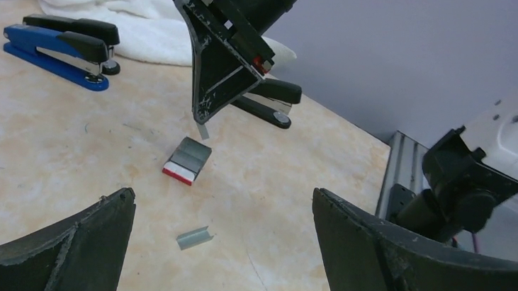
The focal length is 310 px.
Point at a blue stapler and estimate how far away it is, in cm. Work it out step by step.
Location: (70, 53)
Opposite edges: (3, 33), (102, 66)
Apparent size = √((102 − 3)² + (66 − 33)²) = 104 px
Actual size ≈ 14.5 cm
Distance = focal length × actual size ÷ apparent size = 310 × 14.5 ÷ 104 = 43.2 cm
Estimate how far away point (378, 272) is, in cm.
8.7
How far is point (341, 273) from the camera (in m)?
0.113
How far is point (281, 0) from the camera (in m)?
0.254
